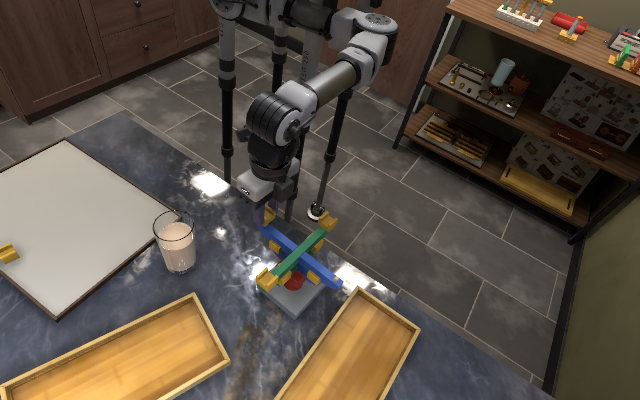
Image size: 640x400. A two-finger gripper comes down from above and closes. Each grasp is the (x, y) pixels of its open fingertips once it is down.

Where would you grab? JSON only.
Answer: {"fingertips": [[153, 244], [197, 243]]}

